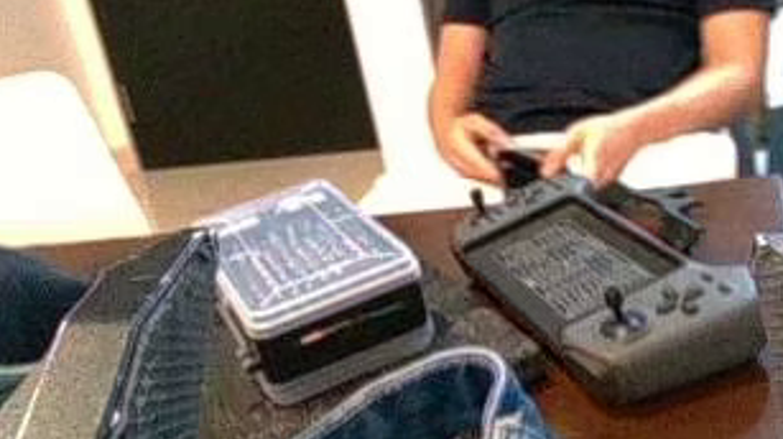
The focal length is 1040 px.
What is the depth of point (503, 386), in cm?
27.4
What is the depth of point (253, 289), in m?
0.507
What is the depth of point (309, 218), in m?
0.573
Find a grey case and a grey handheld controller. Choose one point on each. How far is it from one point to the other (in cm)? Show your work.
Grey case: pixel (322, 276), depth ≈ 49.8 cm
Grey handheld controller: pixel (608, 282), depth ≈ 49.3 cm
Offset in the image plane ≈ 13.6 cm
Depth offset = 49.8 − 49.3 = 0.5 cm
Straight-line distance = √(offset in the image plane² + depth offset²) = √(13.6² + 0.5²) = 13.6 cm
